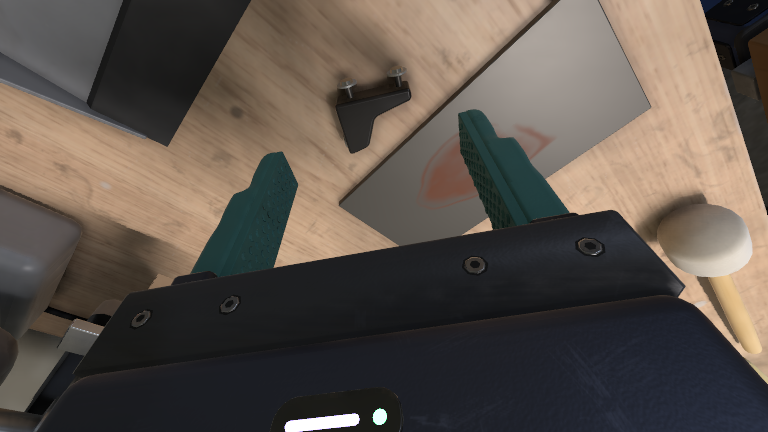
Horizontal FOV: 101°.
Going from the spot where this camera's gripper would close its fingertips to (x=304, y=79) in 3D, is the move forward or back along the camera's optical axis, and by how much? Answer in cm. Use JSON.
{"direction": "forward", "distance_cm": 4.3}

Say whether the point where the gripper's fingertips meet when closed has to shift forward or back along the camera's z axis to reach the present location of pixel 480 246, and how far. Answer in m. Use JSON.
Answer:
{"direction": "back", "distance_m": 0.086}

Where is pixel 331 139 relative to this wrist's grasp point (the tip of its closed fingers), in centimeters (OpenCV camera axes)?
(-3.1, -2.2, 7.0)

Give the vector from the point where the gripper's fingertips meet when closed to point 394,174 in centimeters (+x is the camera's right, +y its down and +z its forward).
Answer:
(1.3, 0.0, 8.3)

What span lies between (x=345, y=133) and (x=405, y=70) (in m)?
0.051

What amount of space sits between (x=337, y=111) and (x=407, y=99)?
42mm

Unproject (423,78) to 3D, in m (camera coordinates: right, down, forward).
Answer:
(0.024, -0.084, 0.195)

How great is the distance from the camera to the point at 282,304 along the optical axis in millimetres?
63

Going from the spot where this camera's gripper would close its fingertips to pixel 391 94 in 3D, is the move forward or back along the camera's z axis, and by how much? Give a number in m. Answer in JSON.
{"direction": "forward", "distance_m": 0.034}

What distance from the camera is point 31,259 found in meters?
0.220

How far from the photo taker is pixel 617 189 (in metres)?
0.256

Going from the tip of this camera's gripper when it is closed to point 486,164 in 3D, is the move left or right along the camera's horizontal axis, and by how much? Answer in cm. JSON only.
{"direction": "right", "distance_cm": 4.0}

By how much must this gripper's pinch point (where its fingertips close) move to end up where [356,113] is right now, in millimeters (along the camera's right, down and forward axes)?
(-11, -31, 41)

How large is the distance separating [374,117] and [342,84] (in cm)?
2.6

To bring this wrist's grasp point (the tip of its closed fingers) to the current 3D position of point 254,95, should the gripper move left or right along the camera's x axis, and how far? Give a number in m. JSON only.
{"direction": "left", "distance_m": 0.075}

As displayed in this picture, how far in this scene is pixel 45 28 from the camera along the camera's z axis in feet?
0.550

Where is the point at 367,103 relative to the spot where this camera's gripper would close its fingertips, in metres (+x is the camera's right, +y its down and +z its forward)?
(-0.004, -0.035, 0.037)

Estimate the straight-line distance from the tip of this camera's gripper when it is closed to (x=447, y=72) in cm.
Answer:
8.4

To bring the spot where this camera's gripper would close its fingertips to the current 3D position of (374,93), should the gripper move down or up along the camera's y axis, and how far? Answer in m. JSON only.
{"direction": "up", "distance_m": 0.042}

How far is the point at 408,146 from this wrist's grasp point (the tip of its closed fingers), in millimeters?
74
